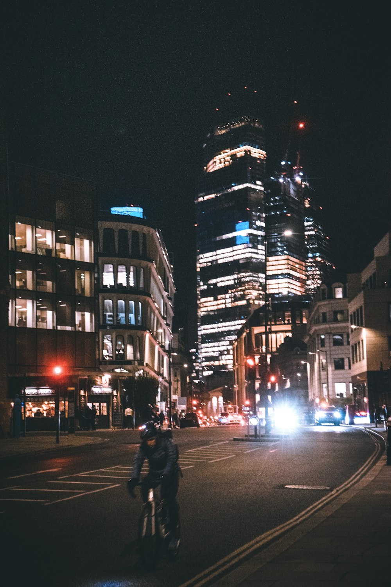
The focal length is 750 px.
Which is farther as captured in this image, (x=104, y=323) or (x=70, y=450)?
(x=104, y=323)

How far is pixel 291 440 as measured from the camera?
118 feet

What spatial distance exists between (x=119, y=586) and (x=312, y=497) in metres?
7.72

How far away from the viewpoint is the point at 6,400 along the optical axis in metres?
46.3

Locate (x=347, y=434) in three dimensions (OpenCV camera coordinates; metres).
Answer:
(8.60, 7.98, 42.56)

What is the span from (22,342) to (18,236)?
8.15 m

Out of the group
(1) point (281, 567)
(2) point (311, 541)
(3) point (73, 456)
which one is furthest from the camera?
(3) point (73, 456)

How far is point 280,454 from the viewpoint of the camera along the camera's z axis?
26516 mm

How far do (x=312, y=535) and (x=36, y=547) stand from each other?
3568 mm

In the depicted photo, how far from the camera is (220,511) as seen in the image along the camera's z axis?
508 inches

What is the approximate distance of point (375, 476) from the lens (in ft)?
58.4

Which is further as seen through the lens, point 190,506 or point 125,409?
point 125,409

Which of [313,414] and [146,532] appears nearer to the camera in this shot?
[146,532]

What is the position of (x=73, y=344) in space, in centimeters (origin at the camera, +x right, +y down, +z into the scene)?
(-1003, 417, 6191)

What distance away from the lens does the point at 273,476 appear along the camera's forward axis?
18984mm

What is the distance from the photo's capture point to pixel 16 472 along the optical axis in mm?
21531

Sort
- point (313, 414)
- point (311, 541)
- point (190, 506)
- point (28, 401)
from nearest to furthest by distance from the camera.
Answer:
1. point (311, 541)
2. point (190, 506)
3. point (28, 401)
4. point (313, 414)

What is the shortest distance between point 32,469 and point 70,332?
129 feet

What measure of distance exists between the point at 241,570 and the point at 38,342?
5308cm

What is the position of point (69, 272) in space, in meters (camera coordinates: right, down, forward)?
(-10.37, -1.73, 62.03)

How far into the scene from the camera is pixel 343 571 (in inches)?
288

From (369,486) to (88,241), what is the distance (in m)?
51.1

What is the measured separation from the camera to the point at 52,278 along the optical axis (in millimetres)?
60625
